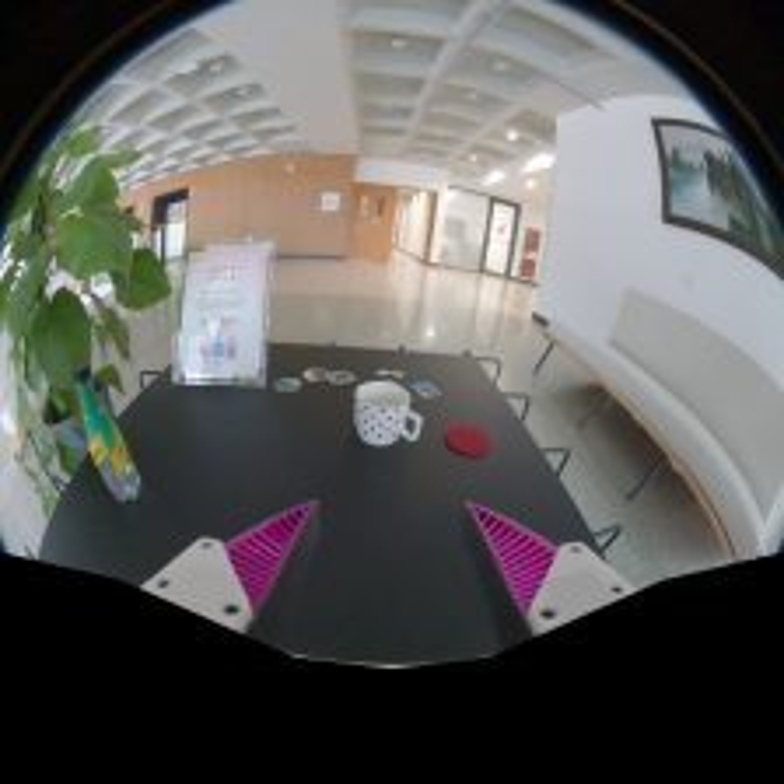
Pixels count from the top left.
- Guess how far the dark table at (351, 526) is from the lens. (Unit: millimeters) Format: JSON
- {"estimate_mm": 365}
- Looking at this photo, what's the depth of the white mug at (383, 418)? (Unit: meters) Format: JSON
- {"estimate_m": 0.49}
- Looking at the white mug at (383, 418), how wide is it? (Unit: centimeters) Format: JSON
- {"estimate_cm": 10}
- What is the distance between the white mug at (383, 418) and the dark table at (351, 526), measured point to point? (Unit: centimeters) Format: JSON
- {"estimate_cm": 19}
